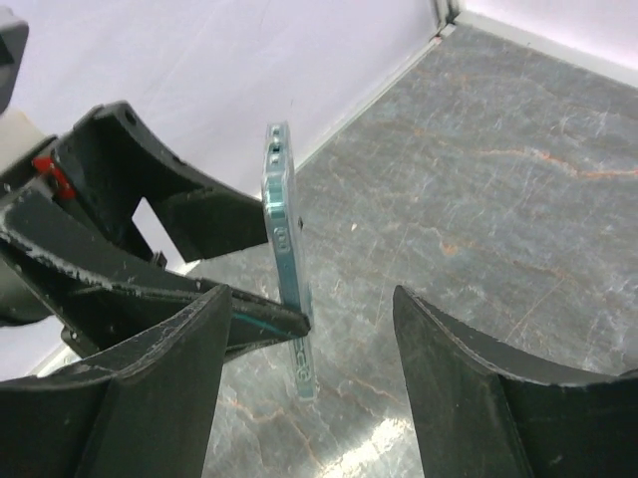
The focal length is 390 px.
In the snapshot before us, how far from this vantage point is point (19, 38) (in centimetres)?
14.6

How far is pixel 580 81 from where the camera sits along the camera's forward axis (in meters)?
0.45

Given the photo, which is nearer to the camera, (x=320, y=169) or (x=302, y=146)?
(x=320, y=169)

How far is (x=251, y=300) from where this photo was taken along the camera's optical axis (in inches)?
6.58

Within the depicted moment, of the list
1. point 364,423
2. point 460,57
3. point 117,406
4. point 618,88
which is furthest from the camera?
point 460,57

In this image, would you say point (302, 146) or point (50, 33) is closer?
point (50, 33)

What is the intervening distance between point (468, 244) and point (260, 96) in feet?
1.18

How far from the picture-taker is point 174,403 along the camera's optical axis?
88 mm

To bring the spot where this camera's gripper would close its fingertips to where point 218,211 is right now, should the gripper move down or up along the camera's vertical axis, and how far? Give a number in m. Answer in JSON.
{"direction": "up", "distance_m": 0.037}

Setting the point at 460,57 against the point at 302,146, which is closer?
the point at 460,57

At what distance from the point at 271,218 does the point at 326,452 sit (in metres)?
0.35

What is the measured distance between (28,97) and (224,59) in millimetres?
232

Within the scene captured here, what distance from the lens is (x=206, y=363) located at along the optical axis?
0.370ft

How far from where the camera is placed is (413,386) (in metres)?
0.12

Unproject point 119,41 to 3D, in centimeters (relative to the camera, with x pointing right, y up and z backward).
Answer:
(-22.8, 22.8, -44.3)

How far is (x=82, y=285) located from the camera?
0.462 feet

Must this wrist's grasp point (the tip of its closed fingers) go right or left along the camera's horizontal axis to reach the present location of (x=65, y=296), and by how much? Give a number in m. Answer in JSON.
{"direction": "left", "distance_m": 0.089}

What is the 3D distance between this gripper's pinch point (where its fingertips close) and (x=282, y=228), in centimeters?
2.7

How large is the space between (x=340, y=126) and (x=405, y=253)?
0.25 metres

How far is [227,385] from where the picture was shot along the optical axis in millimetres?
492

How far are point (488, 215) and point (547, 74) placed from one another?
0.20 meters

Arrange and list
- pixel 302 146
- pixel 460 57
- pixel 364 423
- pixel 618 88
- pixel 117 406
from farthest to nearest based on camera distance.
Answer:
1. pixel 302 146
2. pixel 460 57
3. pixel 618 88
4. pixel 364 423
5. pixel 117 406

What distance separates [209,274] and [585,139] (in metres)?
0.51

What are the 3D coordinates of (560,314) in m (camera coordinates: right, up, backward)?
(0.227, -0.069, -0.360)

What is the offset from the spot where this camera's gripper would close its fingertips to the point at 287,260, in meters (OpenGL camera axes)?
(-0.010, 0.012, -0.008)

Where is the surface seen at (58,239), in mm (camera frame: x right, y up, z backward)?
(-87, 0, -129)

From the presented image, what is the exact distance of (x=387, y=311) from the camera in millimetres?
439
